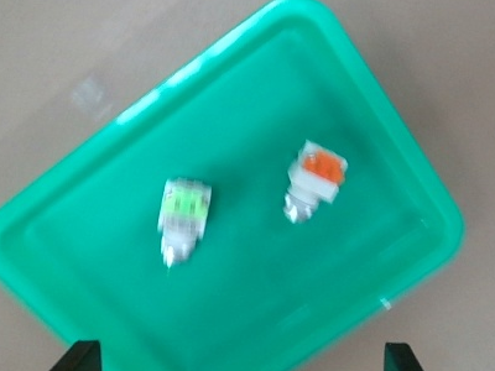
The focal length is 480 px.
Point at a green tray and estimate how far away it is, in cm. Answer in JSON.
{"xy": [246, 304], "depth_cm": 44.0}
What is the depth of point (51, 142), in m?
0.384
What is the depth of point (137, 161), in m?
0.395
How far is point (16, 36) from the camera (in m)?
0.360
